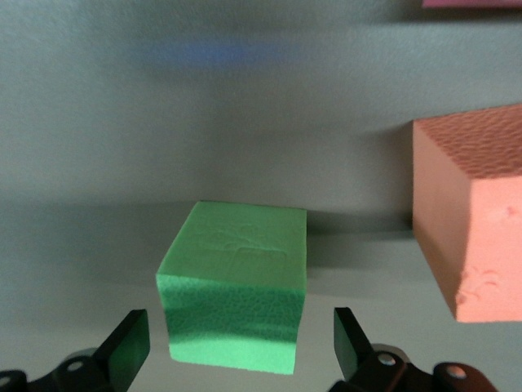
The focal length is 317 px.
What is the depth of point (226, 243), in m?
0.142
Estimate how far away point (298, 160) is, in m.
0.152
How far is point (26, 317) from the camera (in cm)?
24.3
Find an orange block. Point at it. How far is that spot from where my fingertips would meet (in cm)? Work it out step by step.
Where the fingertips would meet: at (241, 312), depth ~ 16.4 cm
Orange block: at (476, 217), depth ~ 9.4 cm
Ahead = object depth - fingertip depth = 9.4 - 16.4 = -7.0 cm
Right of the fingertips ~ 7.5 cm
Down from the fingertips ~ -5.4 cm
Straight-line distance = sqrt(ahead**2 + right**2 + down**2) = sqrt((-7.0)**2 + 7.5**2 + (-5.4)**2) = 11.6 cm
